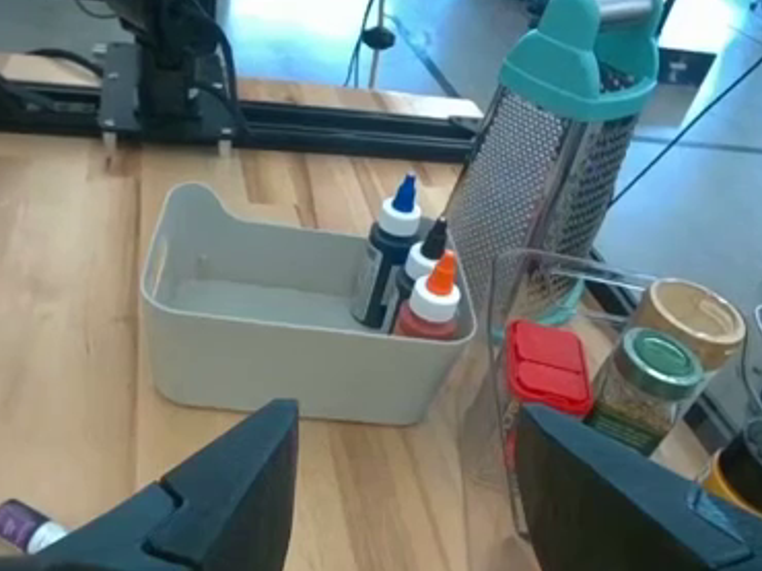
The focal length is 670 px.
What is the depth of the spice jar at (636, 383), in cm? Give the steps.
Real size ≈ 4.7 cm
Endpoints: (606, 365), (683, 413)
Apparent size = sqrt((683 - 606)^2 + (413 - 365)^2) = 91 px
Distance from the camera = focal length * real size / apparent size = 670 * 4.7 / 91 = 34.6 cm
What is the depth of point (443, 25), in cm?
405.5
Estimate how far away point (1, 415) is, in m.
0.38
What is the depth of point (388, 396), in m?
0.41
